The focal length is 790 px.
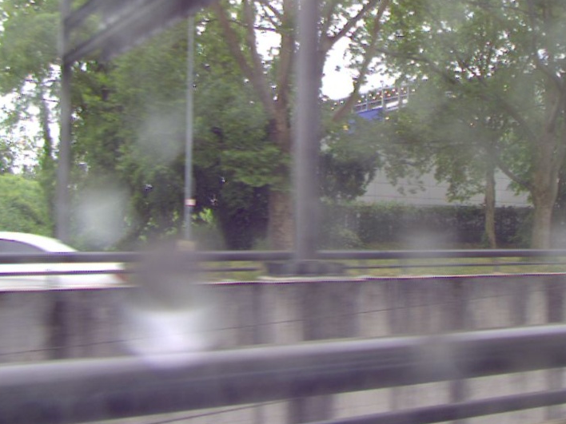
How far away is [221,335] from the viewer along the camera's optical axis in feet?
34.8

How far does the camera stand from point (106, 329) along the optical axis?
31.9 feet

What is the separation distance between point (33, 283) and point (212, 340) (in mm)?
2500

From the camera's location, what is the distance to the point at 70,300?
9.54 metres

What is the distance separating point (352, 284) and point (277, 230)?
15822 millimetres

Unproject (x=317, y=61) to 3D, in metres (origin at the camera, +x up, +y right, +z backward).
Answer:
(2.09, 0.51, -11.39)

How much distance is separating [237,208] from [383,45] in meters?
11.7

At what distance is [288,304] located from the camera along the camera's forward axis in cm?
1081

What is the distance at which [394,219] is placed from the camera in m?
52.4

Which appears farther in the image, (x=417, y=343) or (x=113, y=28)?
(x=113, y=28)

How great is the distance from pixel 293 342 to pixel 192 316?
4.85 feet

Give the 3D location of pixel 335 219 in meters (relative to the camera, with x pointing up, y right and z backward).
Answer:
(-0.49, 3.32, -50.12)

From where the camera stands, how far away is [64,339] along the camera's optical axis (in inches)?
374

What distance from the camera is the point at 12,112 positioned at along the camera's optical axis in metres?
53.2

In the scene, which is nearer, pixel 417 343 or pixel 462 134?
pixel 417 343

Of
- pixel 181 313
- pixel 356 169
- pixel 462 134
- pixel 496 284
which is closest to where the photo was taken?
pixel 181 313

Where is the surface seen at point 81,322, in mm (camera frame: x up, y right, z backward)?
(-1293, -2472, -9607)

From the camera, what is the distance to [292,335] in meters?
10.8

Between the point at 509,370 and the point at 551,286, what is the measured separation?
1766 mm

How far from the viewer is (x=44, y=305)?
9.39m

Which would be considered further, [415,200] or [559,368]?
[415,200]

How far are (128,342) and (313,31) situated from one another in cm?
500

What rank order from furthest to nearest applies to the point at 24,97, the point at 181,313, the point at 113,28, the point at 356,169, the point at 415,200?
1. the point at 24,97
2. the point at 415,200
3. the point at 356,169
4. the point at 113,28
5. the point at 181,313
